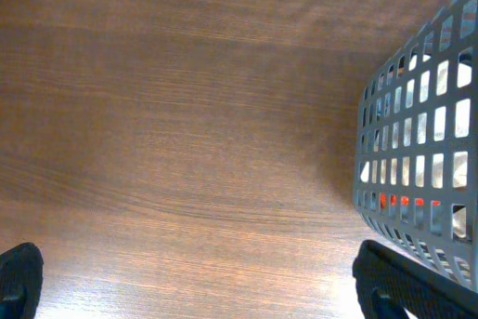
In the photo, the laundry basket at x=428, y=183 is found to the right of the gripper.
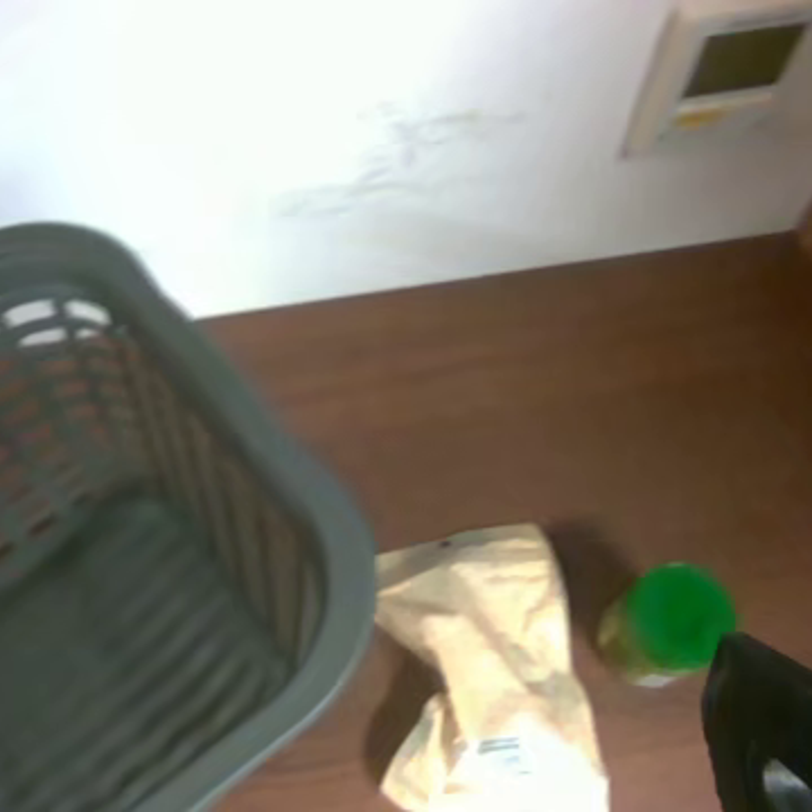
In the photo, the green-lidded jar at x=666, y=621 is found to the right of the gripper.
